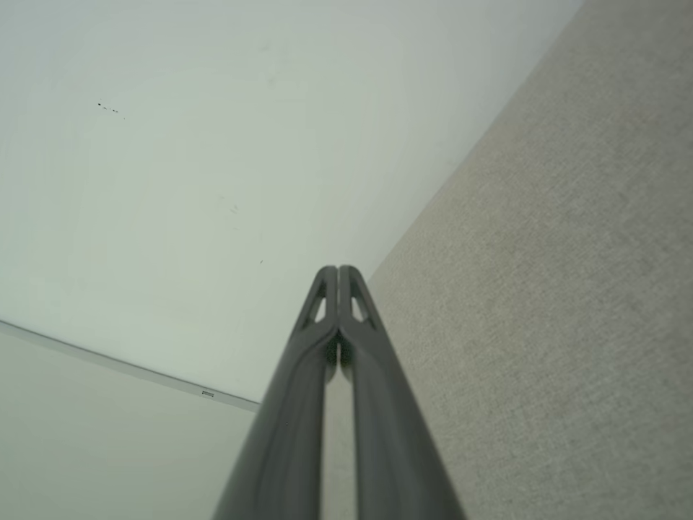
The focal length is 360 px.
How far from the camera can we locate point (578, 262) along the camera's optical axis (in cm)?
20.7

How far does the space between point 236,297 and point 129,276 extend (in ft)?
0.849

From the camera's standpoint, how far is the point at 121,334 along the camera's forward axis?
3.148ft

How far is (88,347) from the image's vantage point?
39.50 inches

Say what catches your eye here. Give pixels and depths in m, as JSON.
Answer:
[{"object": "pale wall", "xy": [128, 144], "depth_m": 0.629}]

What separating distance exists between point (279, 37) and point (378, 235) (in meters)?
0.376

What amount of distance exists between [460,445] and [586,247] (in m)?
0.149

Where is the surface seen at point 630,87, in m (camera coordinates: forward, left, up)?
(0.221, -0.180, 0.110)

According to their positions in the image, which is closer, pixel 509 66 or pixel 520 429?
pixel 520 429

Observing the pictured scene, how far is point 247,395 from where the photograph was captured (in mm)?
1109

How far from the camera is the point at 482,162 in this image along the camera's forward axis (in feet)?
1.175

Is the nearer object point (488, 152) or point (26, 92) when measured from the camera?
point (488, 152)

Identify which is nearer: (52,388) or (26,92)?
(26,92)

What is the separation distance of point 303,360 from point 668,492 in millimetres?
164

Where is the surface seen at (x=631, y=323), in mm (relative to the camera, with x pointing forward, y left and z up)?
(169, -136, -31)

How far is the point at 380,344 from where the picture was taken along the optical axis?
0.080 m

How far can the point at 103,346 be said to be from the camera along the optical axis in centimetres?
100.0

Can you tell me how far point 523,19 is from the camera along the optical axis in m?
0.473
